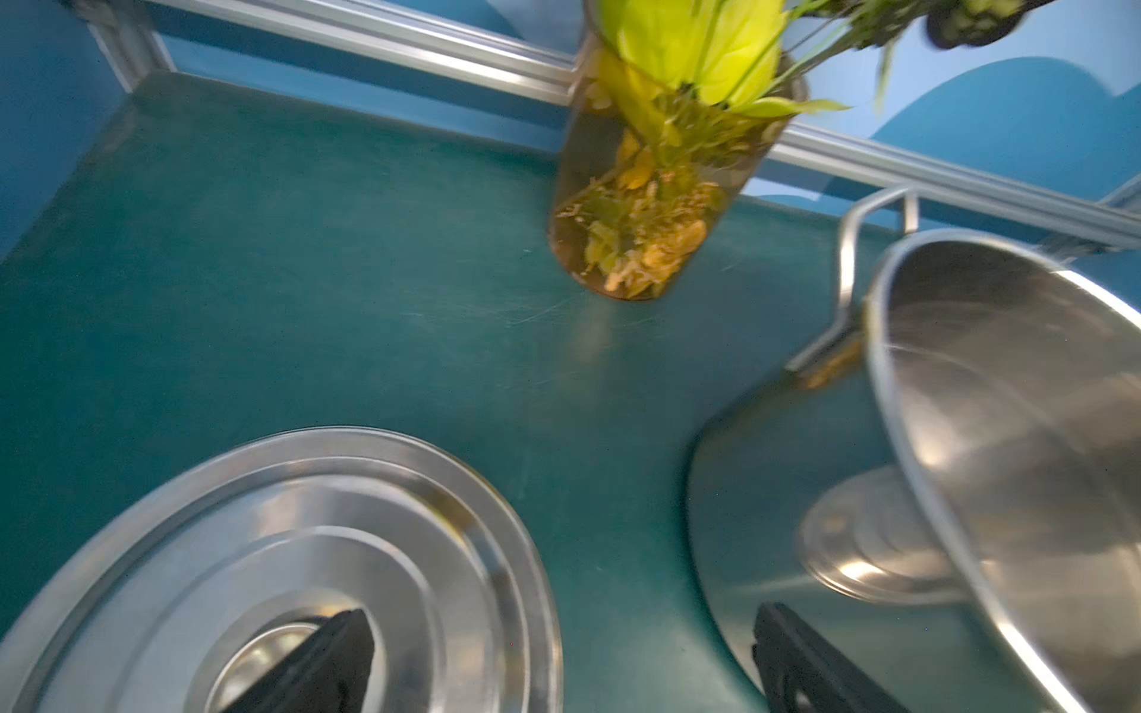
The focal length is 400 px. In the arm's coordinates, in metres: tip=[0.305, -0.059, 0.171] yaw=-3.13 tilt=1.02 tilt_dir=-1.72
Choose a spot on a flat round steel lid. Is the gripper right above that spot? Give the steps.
Flat round steel lid: at (185, 557)
Where the gripper would land: (498, 617)
Error right in the image ≈ -0.159 m
Error up in the image ≈ 0.024 m
Image right, in the arm's axes = (cos(yaw), sin(yaw)) = (cos(-3.13), sin(-3.13)) = (-1.000, -0.012)
Image up, in the arm's axes = (-sin(yaw), cos(yaw)) = (0.012, -1.000)
Move = error right × image right + error up × image up = -0.159 × (-1.000, -0.012) + 0.024 × (0.012, -1.000) = (0.159, -0.022) m
Goal = tip + move = (0.305, -0.059) + (0.159, -0.022) = (0.464, -0.081) m
Length of the move = √(0.159² + (-0.022)²) = 0.161 m
Lined up (within 0.02 m)? 0.161 ≥ 0.02, so no
